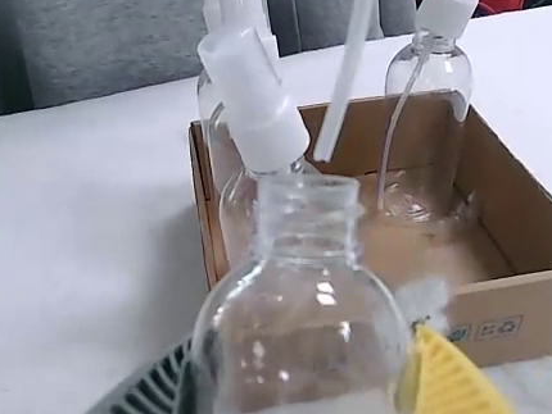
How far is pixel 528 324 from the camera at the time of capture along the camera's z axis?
9.21 inches

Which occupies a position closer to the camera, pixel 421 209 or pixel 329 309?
pixel 329 309

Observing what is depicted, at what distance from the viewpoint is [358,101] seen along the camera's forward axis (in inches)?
12.78

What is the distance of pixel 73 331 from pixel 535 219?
22.0 cm

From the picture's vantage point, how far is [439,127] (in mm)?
290

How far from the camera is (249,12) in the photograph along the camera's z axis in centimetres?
21.8

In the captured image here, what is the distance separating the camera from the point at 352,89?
1.440 ft

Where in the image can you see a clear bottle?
(301, 296)

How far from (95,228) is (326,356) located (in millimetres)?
243

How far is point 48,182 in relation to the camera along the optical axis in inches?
14.79

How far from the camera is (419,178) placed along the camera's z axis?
31.3cm

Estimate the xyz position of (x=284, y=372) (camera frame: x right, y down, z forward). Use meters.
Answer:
(0.002, 0.035, 0.122)

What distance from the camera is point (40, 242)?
1.080ft

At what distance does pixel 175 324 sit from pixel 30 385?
0.219 feet

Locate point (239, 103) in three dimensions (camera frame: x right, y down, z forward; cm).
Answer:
(-1.0, -2.9, 16.0)

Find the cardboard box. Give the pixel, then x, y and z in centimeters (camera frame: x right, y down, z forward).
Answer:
(526, 296), at (9.7, 3.5, 22.3)

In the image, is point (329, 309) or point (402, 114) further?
point (402, 114)

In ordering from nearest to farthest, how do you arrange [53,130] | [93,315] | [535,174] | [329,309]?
[329,309] < [93,315] < [535,174] < [53,130]

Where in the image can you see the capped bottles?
(244,195)

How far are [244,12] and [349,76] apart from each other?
23.6 centimetres

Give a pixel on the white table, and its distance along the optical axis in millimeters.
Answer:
(26, 245), 329 millimeters
